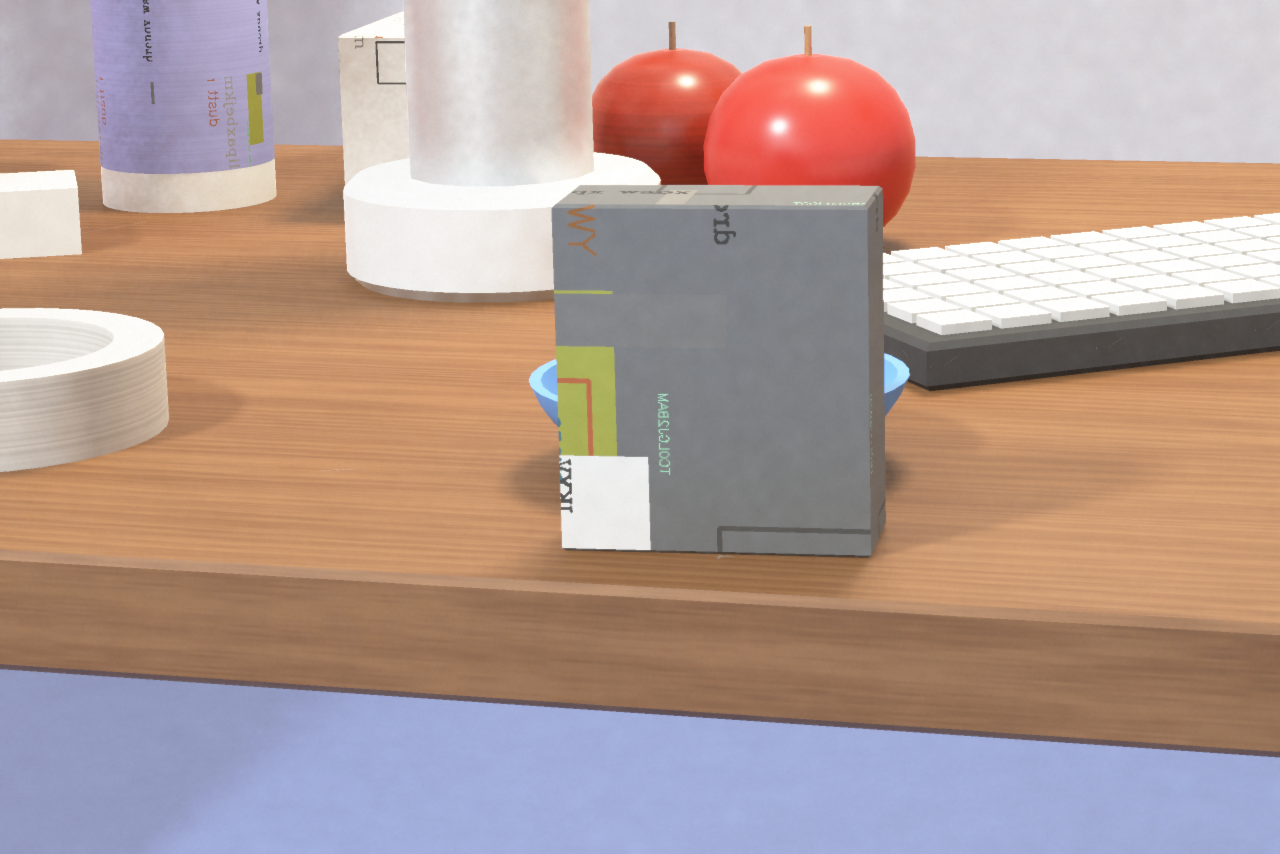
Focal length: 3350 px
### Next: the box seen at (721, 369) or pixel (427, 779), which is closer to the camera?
The box seen at (721, 369)

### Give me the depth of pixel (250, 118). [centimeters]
127.9 cm

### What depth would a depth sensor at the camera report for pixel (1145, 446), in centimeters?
86.9 cm

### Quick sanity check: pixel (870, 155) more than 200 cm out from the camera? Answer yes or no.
No

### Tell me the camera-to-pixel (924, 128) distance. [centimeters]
356.0 cm

